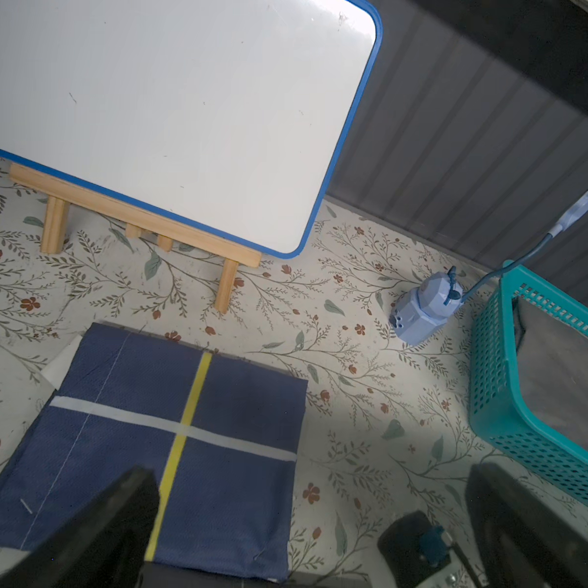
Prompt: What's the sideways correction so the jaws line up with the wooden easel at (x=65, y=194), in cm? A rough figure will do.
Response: Left by 22 centimetres.

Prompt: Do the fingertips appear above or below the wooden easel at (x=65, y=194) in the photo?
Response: Below.

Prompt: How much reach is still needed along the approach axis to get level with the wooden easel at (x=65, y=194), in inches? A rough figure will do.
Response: 9 inches.

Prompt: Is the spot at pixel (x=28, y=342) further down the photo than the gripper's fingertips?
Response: No.

